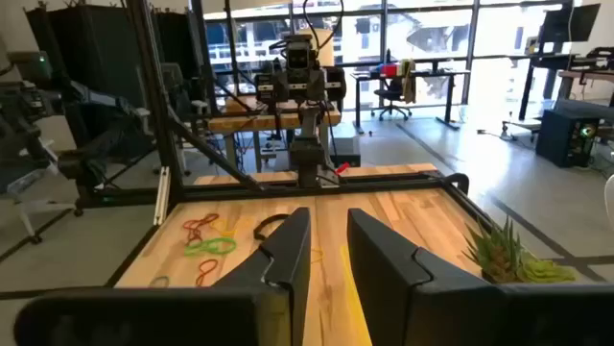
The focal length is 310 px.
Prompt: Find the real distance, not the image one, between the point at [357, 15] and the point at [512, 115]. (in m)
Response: That's roughly 2.571 metres.

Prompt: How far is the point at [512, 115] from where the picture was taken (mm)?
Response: That's 4282 millimetres.

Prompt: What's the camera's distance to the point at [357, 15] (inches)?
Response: I'd say 173.3 inches.

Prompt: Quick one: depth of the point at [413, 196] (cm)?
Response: It's roughly 81.5 centimetres from the lens.

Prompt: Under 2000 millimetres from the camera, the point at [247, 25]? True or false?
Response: false

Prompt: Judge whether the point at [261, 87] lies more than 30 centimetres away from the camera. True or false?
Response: true

